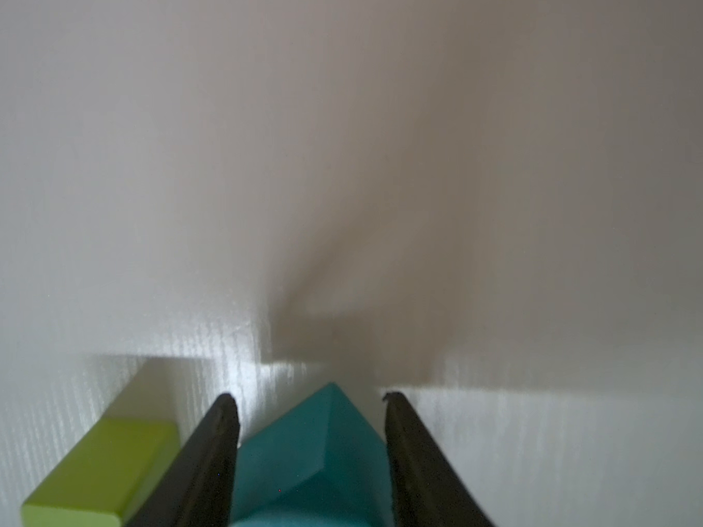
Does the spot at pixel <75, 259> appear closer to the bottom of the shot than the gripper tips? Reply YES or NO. NO.
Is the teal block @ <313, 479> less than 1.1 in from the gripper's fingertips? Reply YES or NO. YES.
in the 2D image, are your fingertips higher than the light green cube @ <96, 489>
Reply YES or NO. YES.
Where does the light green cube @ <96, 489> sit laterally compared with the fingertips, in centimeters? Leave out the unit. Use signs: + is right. -6.0
